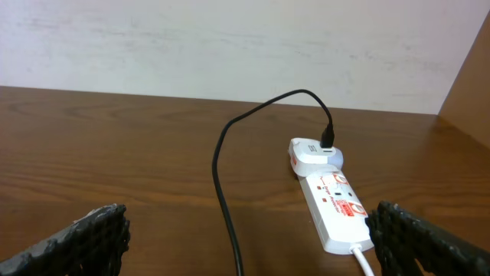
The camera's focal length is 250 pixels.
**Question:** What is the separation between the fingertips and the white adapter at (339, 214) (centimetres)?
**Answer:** Around 24 cm

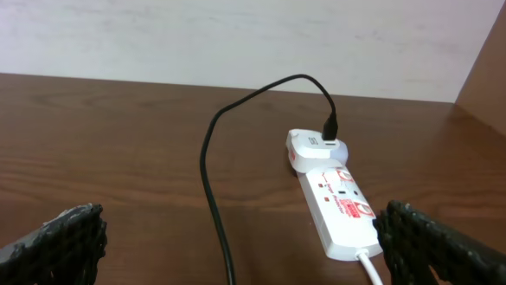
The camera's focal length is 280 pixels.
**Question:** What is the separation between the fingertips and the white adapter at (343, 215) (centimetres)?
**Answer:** Around 24 cm

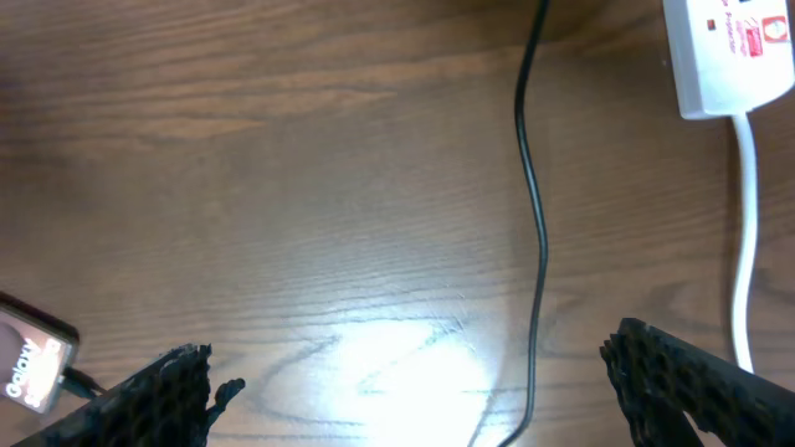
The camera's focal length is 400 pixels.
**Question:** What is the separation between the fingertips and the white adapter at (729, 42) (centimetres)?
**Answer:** Around 31 cm

